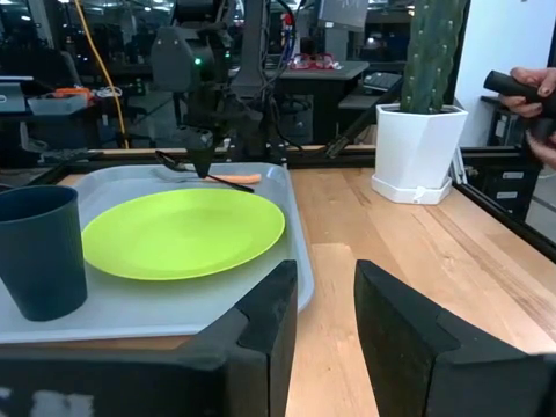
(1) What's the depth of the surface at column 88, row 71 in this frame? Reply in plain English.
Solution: The estimated depth of the surface at column 88, row 71 from the camera is 297.3 cm.
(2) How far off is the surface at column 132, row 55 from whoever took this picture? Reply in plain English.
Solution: The distance between the lens and the surface at column 132, row 55 is 329.9 cm.
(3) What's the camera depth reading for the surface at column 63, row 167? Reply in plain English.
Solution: The surface at column 63, row 167 lies at roughly 72.5 cm from the camera.
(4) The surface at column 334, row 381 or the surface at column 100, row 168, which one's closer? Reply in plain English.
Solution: In this photo, of the surface at column 100, row 168 and the surface at column 334, row 381, the one closer to the camera is the surface at column 334, row 381.
